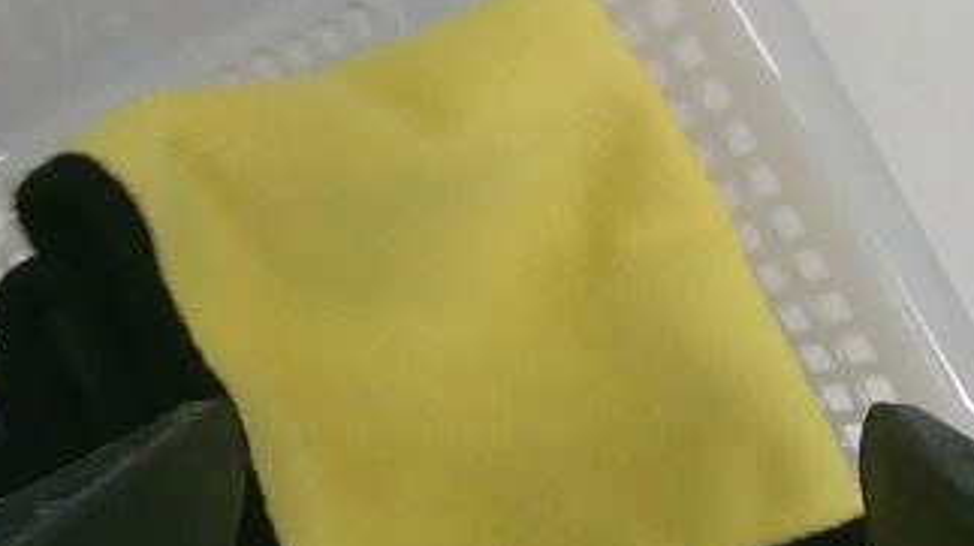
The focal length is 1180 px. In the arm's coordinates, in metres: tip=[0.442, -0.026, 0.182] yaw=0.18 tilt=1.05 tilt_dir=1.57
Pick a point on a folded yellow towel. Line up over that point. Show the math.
Folded yellow towel: at (483, 309)
Spot straight below the gripper: (427, 434)
Error right in the image ≈ 0.011 m
Error up in the image ≈ 0.025 m
Image right, in the arm's axes = (cos(yaw), sin(yaw)) = (cos(0.18), sin(0.18)) = (0.984, 0.179)
Image up, in the arm's axes = (-sin(yaw), cos(yaw)) = (-0.179, 0.984)
Move = error right × image right + error up × image up = 0.011 × (0.984, 0.179) + 0.025 × (-0.179, 0.984) = (0.006, 0.027) m
Goal = tip + move = (0.442, -0.026) + (0.006, 0.027) = (0.448, 0.001) m
Length of the move = √(0.006² + 0.027²) = 0.028 m
Lined up to begin with (within 0.02 m)? 0.028 ≥ 0.02, so no
